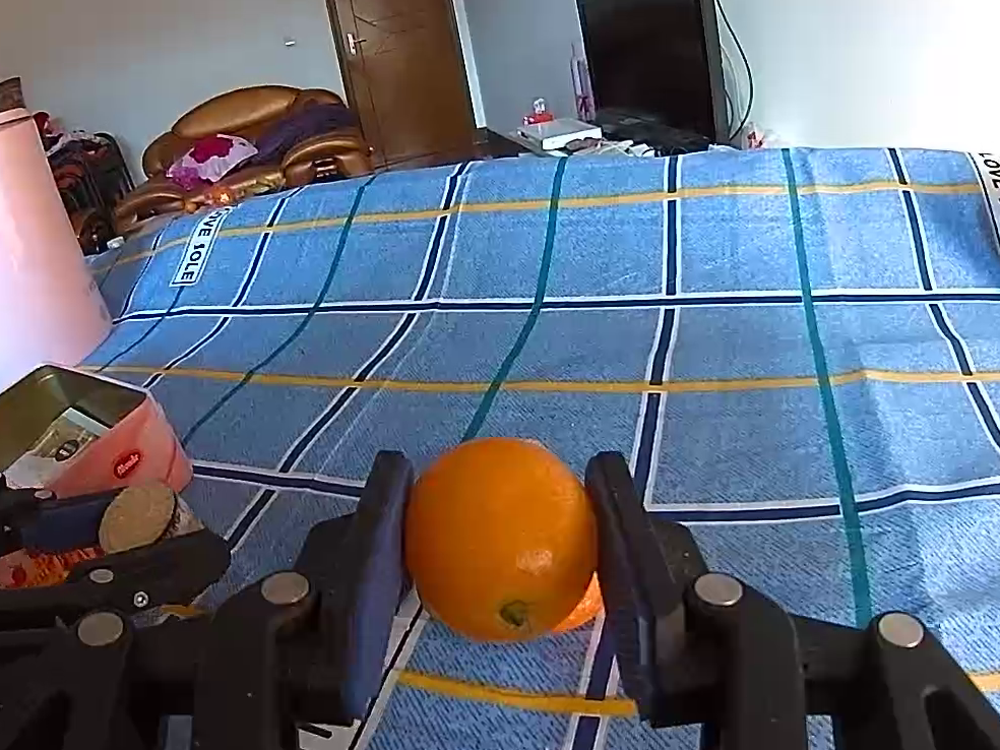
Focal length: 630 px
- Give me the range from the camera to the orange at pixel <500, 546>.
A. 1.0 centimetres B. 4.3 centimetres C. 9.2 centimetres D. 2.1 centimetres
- C.
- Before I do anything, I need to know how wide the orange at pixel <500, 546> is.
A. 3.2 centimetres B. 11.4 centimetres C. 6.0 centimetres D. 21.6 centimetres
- A.
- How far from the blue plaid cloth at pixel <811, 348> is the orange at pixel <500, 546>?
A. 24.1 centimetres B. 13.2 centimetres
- A.
